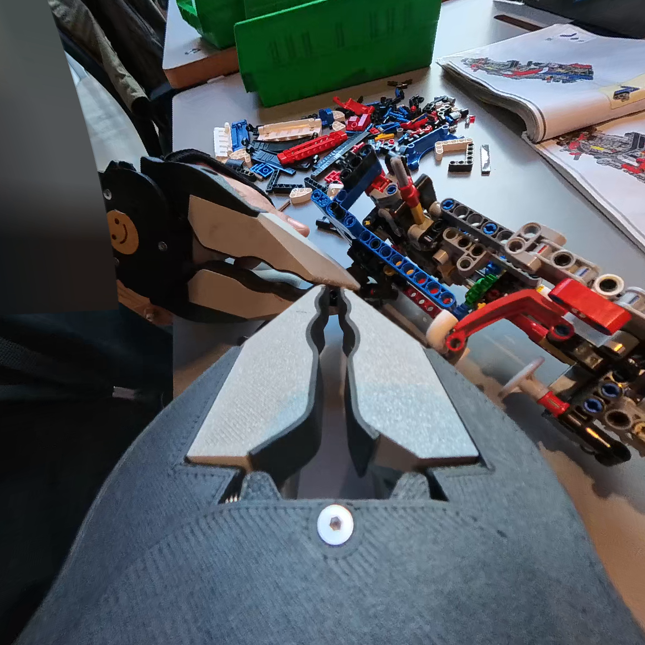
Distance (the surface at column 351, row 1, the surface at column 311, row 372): 50.9 cm.
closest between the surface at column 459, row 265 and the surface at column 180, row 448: The surface at column 180, row 448.
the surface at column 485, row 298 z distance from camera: 14.6 cm.
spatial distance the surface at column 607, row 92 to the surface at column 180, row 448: 45.2 cm.
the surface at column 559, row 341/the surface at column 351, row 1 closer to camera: The surface at column 559, row 341.
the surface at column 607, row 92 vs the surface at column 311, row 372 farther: The surface at column 607, row 92.
